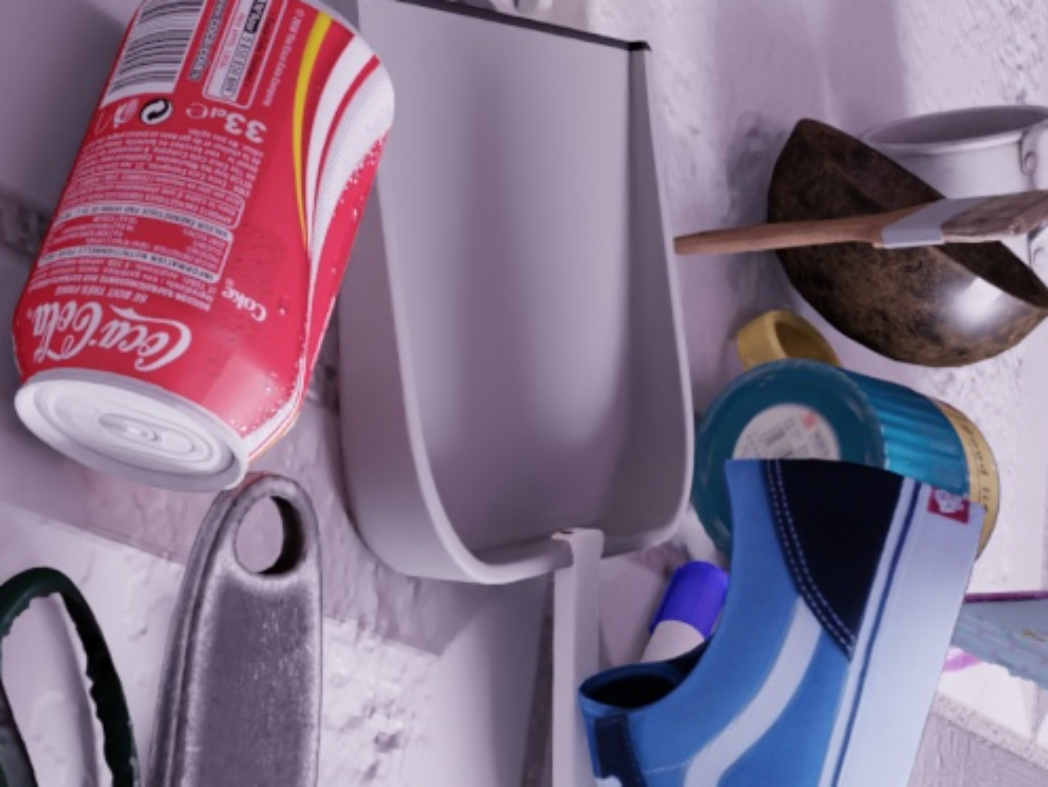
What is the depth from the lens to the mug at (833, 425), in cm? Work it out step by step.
Edge pixels: (693, 452), (993, 452)
Physical size across the line of sight ≈ 11.3 cm
Size in the image = 993 − 693 = 300 px
Focal length ≈ 1930 px
Depth = focal length × physical size ÷ size in the image = 1930 × 11.3 ÷ 300 = 72.7 cm
